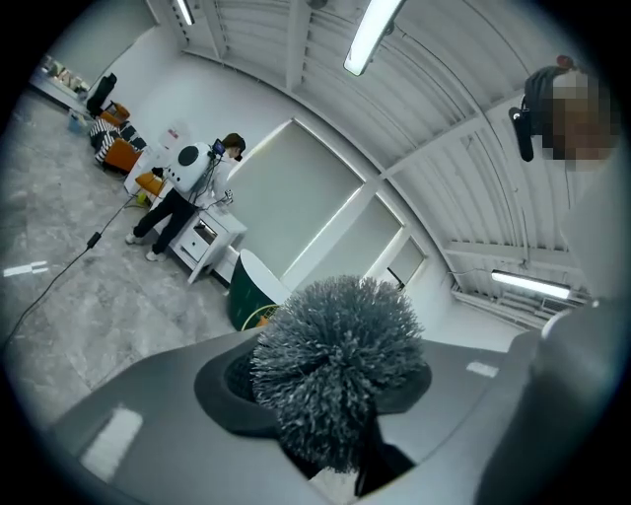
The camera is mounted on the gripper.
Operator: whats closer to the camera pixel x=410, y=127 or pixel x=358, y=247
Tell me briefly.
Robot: That would be pixel x=410, y=127.
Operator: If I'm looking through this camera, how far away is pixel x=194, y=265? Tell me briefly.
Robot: Around 129 cm.
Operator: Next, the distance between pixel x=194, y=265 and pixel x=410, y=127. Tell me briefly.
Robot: That's roughly 270 cm.
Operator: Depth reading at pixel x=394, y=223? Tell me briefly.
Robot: 224 cm, roughly.
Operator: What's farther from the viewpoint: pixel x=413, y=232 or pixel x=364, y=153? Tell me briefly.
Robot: Pixel x=413, y=232 lies farther out.
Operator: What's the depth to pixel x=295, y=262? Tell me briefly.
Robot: Pixel x=295, y=262 sits about 208 cm away.
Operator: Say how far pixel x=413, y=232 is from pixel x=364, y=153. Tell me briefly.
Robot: ~148 cm
